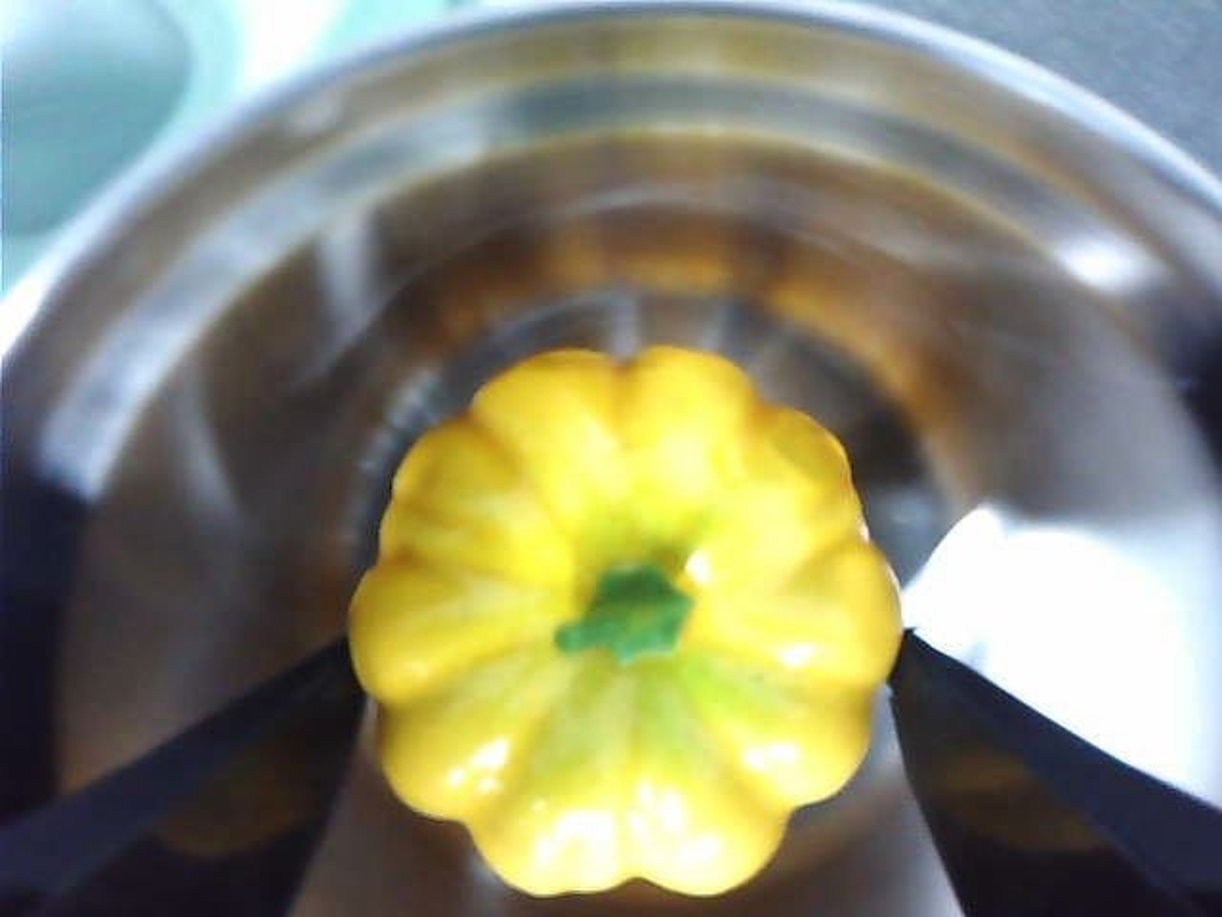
Query: open gripper how much for the pumpkin @ 625,616 in centimetres?
Result: ~6.5 cm
Query: How far away does the pumpkin @ 625,616 sit from the point where this was shot in centimetres?
Result: ~9.7 cm
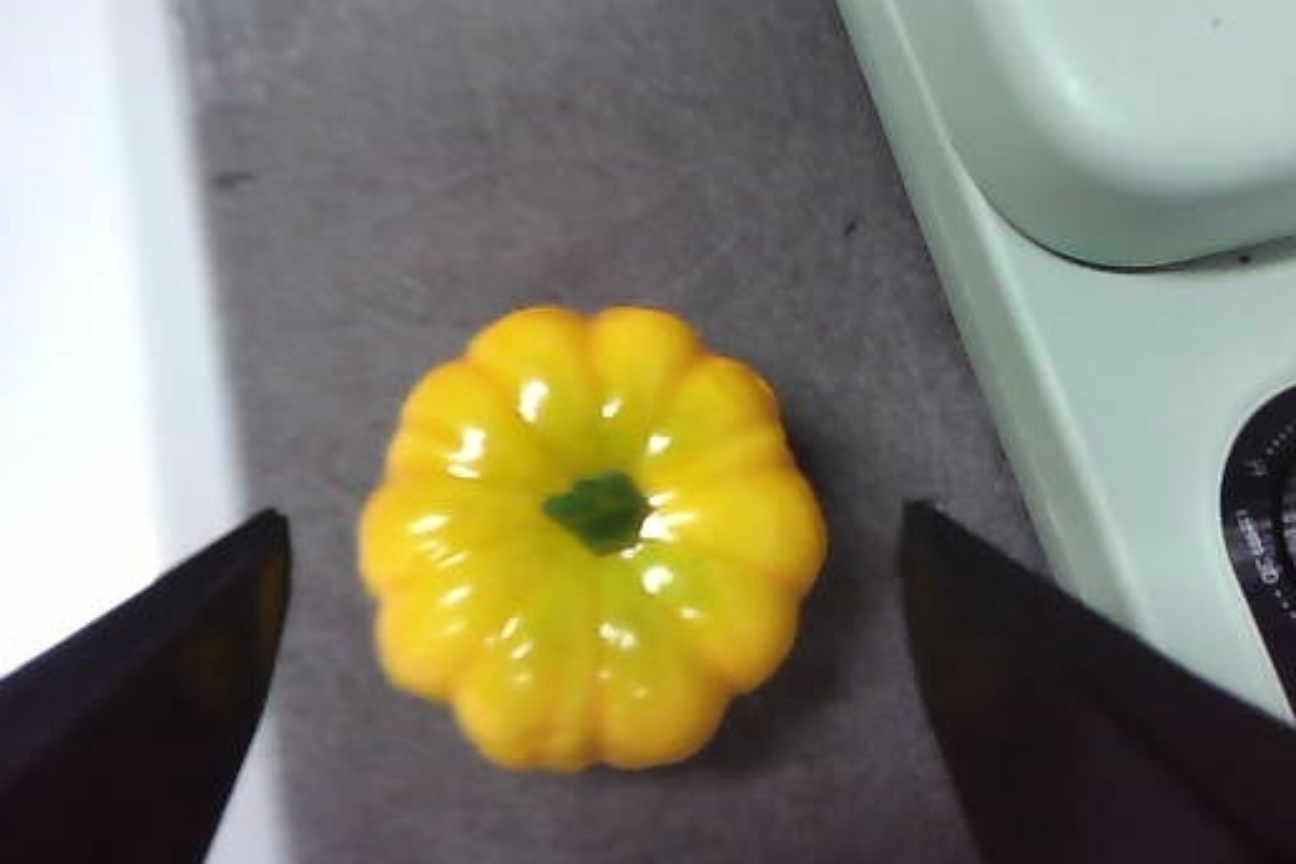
Query: How far away does the pumpkin @ 591,533 sit from the point where this was shot in centimetres?
Result: ~18.2 cm
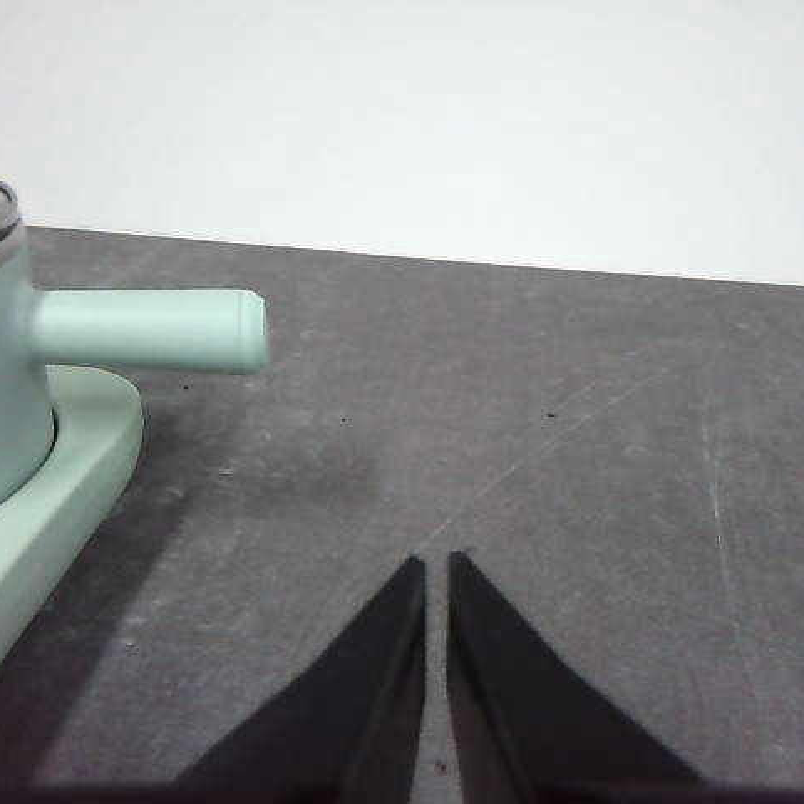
Query: How far away does the pot handle @ 153,327 sit from the point where this was shot in centimetres?
Result: ~26.5 cm
